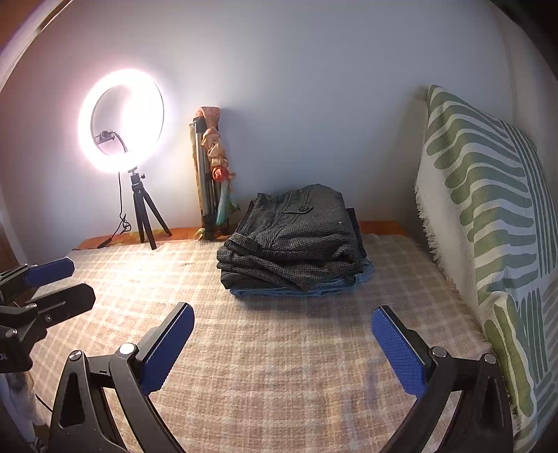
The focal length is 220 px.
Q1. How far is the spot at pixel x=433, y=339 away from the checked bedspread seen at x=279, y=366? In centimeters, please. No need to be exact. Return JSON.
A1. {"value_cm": 24}

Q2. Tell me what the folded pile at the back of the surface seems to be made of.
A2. It seems to be made of woven fabric.

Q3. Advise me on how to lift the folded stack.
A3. Support it from underneath, keeping it level.

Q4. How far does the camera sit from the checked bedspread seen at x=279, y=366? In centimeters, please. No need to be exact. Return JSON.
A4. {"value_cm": 25}

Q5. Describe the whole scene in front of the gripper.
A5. A surface covered with a beige checked cloth stands against a pale wall, with a stack of folded dark and blue fabric near the back. A lit ring light on a small black stand is on the left, and a white cloth with green stripes hangs on the right. Black gripper fingers with blue pads reach in from the lower edges.

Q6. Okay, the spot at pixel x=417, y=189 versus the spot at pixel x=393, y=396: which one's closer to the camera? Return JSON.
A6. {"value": "spot at pixel x=393, y=396"}

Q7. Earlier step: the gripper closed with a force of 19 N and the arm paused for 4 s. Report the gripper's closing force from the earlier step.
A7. The gripper closed with a force of 19 N.

